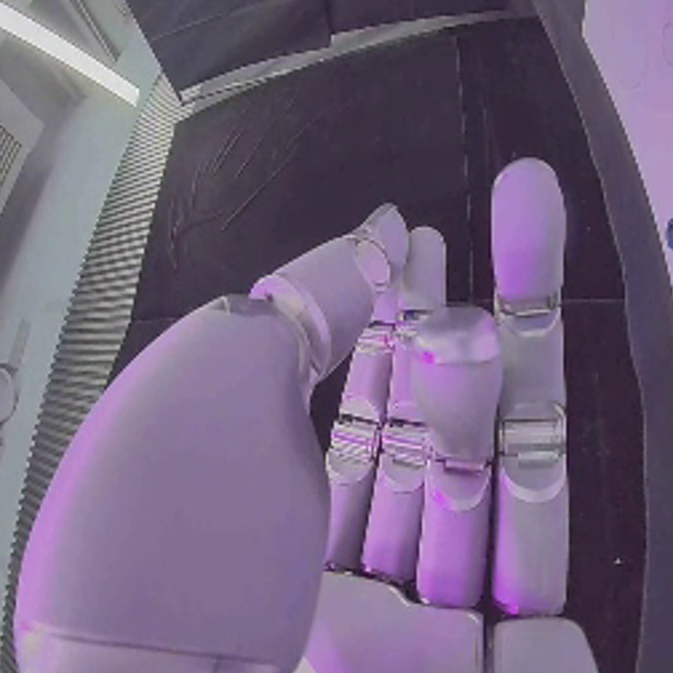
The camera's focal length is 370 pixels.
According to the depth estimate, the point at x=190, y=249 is 0.994 m from the camera.
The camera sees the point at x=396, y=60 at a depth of 0.955 m.
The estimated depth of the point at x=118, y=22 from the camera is 1.957 m.
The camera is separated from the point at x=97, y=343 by 1.039 m.
